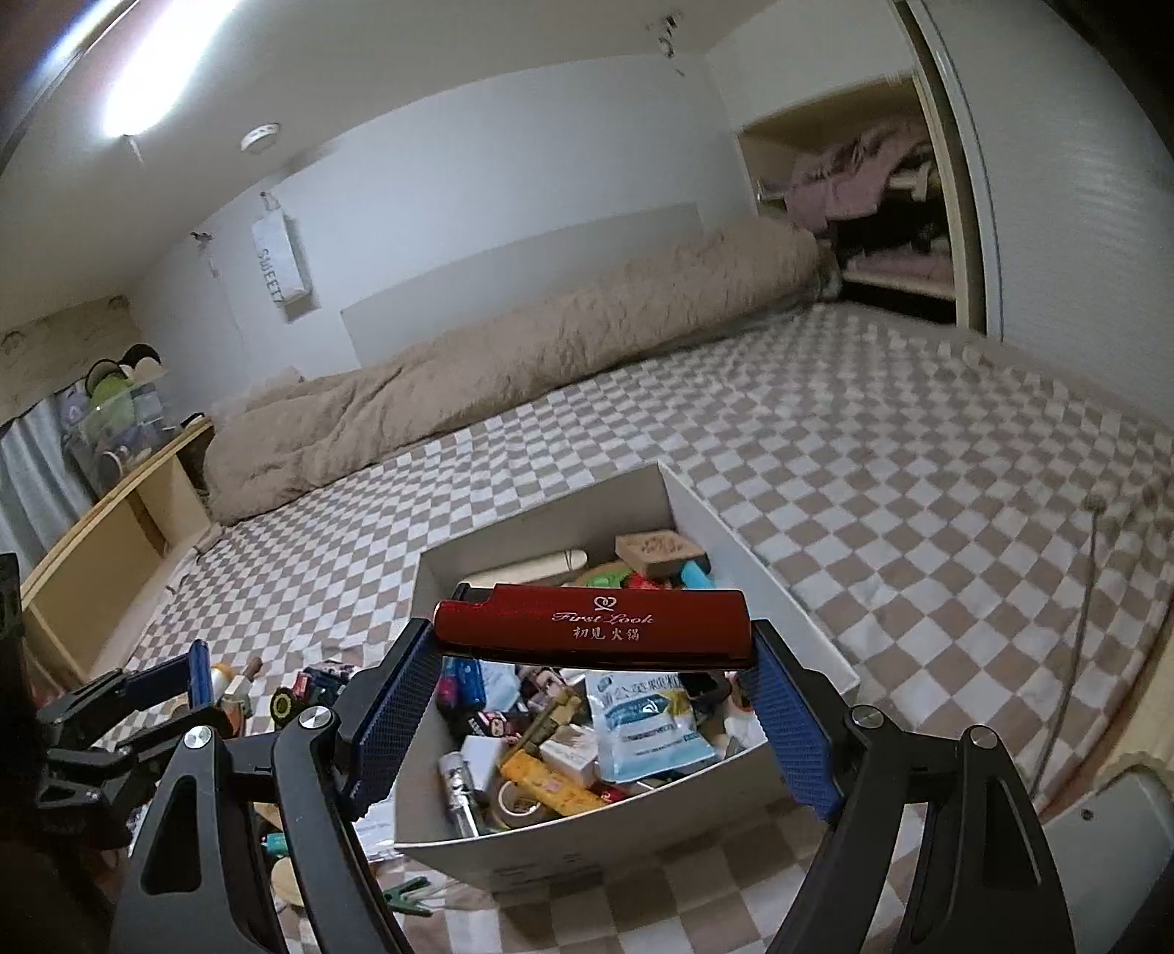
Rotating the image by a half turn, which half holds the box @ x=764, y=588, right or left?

left

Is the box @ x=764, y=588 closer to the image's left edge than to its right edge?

no

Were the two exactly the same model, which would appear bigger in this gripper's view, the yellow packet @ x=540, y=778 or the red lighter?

the red lighter

